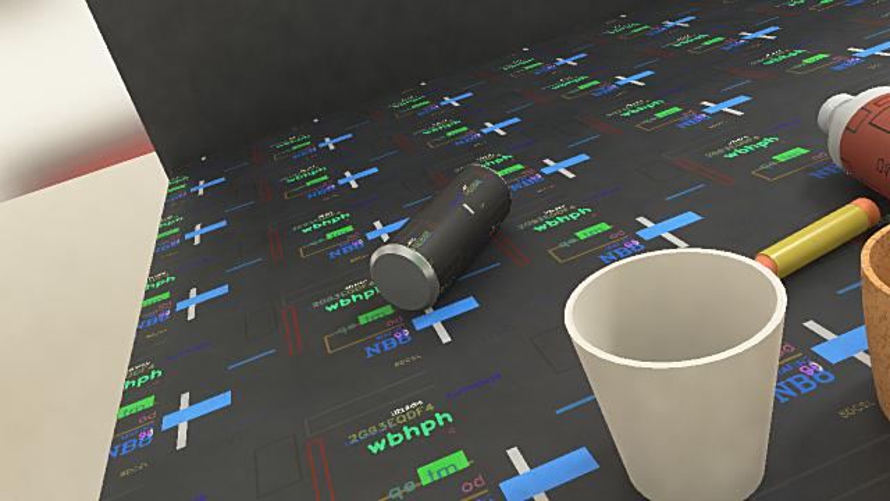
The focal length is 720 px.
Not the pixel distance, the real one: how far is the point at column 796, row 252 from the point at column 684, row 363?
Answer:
8.1 inches.
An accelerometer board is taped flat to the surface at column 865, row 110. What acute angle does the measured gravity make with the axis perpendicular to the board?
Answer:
33 deg.
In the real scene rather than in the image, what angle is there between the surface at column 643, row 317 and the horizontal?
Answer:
81 deg.
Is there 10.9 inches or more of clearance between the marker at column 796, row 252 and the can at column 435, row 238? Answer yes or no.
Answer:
No.
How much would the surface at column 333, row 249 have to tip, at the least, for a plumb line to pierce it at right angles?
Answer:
0 deg.
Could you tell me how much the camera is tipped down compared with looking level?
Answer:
26 deg.
